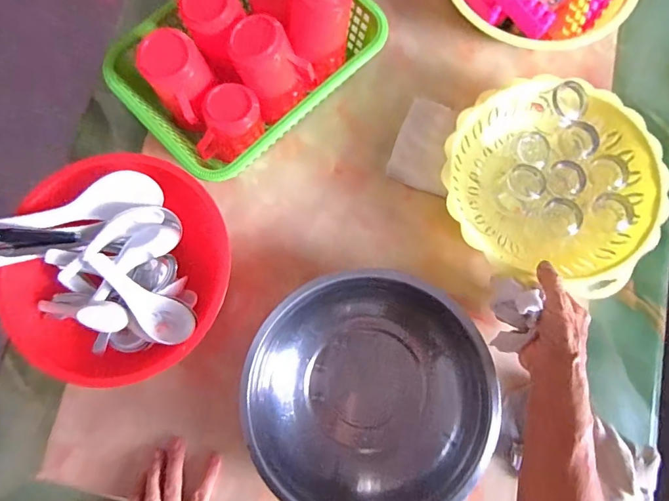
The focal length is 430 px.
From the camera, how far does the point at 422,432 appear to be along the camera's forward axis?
47.3 cm

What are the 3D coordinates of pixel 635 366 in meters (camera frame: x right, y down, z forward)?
(0.358, 0.139, 0.509)

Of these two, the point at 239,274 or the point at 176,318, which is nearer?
the point at 176,318

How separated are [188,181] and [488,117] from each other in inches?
14.37

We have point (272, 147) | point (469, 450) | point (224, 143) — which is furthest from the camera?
point (272, 147)

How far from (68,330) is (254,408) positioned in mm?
225

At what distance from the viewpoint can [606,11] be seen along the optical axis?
0.541 meters

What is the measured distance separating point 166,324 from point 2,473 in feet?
1.037

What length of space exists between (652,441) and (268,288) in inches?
19.21

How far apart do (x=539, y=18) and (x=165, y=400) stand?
2.125ft

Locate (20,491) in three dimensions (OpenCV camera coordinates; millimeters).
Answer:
(-387, 298, 526)

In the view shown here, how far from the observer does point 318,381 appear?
1.692 ft

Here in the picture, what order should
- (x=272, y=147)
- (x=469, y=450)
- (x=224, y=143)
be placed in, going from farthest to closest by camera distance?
1. (x=272, y=147)
2. (x=224, y=143)
3. (x=469, y=450)

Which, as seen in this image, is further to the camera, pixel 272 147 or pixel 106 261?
pixel 272 147

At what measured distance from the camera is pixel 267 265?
1.778 feet

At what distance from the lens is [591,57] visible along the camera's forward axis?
58.4 centimetres

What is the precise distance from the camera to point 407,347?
49.5 centimetres

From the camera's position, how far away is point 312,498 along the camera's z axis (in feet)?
1.461

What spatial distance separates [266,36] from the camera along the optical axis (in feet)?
1.490

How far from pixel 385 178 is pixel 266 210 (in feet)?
0.524

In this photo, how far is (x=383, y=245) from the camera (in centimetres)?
54.4

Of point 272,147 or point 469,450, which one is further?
point 272,147

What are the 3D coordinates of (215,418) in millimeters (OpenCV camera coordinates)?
(-145, 204, 517)
